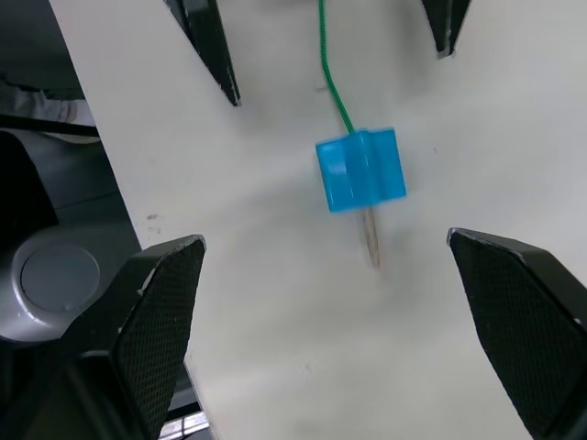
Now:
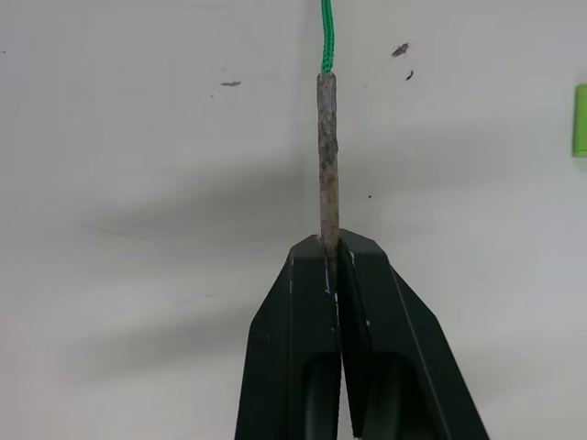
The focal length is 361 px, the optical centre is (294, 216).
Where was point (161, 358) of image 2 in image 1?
[309, 283]
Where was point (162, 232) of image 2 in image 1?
[295, 200]
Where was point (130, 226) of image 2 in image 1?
[274, 199]
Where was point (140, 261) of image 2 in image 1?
[284, 221]
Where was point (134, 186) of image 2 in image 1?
[271, 172]
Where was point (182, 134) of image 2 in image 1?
[296, 132]
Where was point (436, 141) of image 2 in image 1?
[479, 99]
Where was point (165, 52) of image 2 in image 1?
[274, 79]
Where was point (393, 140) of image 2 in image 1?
[445, 105]
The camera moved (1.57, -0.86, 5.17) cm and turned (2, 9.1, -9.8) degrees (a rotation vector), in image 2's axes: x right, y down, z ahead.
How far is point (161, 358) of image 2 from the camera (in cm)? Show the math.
Same point in image 1: (309, 283)
Lens distortion: small
Without the rotation = (309, 283) rotated by (-2, -9.1, 9.8) degrees = (239, 293)
Parallax in x = 239 - 161 = 78 px
Pixels from centre = 239 - 294 = -55 px
Depth = (focal length * move right - pixels from centre * move ahead) / parallax = (361 * 1.57 - (-55) * 5.17) / 78 = (566.77 - (-284.35)) / 78 = 851.12 / 78 = 10.9 cm
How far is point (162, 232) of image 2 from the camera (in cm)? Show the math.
Same point in image 1: (295, 200)
Lens distortion: small
Without the rotation = (295, 200) rotated by (-2, -9.1, 9.8) degrees = (239, 208)
Parallax in x = 239 - 162 = 77 px
Pixels from centre = 239 - 294 = -55 px
Depth = (focal length * move right - pixels from centre * move ahead) / parallax = (361 * 1.57 - (-55) * 5.17) / 77 = (566.77 - (-284.35)) / 77 = 851.12 / 77 = 11.1 cm
